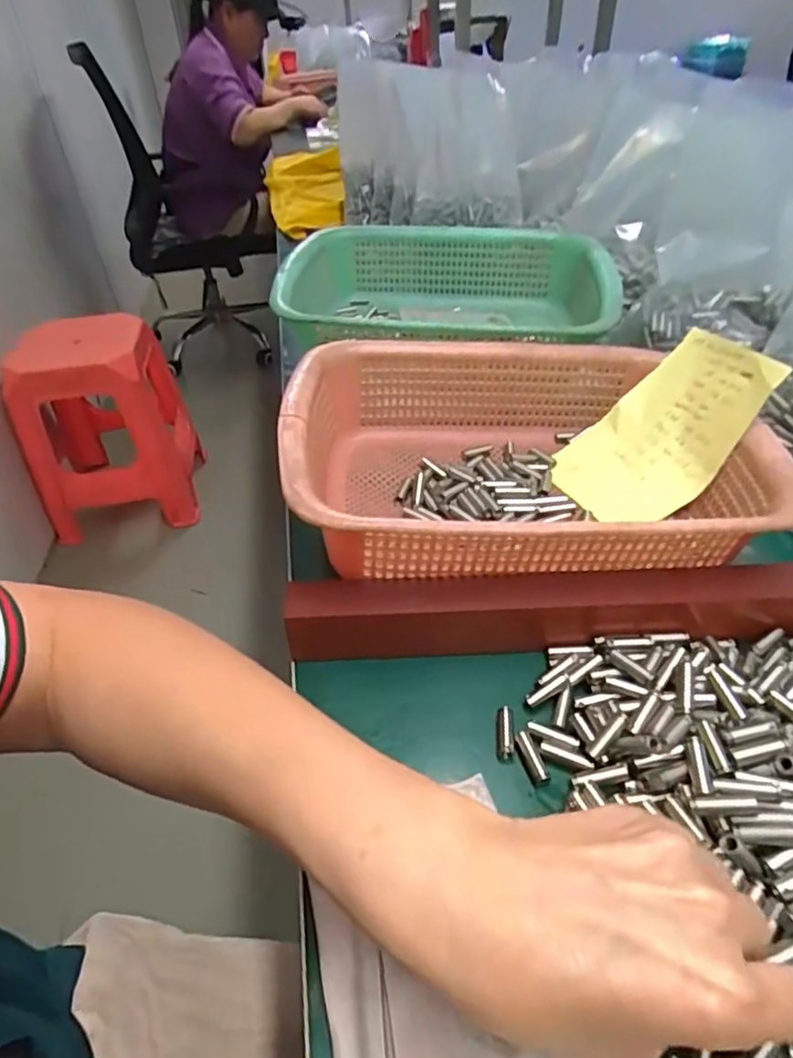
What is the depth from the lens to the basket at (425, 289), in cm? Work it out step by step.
Opposite edges: (269, 296), (621, 278)
Physical span parallel to the image plane ≈ 35.0 cm
Apparent span = √((621 − 269)² + (296 − 278)²) = 352 px
Focal length ≈ 610 px
Distance = focal length × physical span ÷ apparent span = 610 × 35.0 ÷ 352 = 60.7 cm
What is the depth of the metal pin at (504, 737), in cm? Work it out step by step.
Opposite edges: (504, 705), (505, 762)
Physical span parallel to the image plane ≈ 2.8 cm
Apparent span = √((505 − 504)² + (762 − 705)²) = 57 px
Distance = focal length × physical span ÷ apparent span = 610 × 2.8 ÷ 57 = 30.0 cm
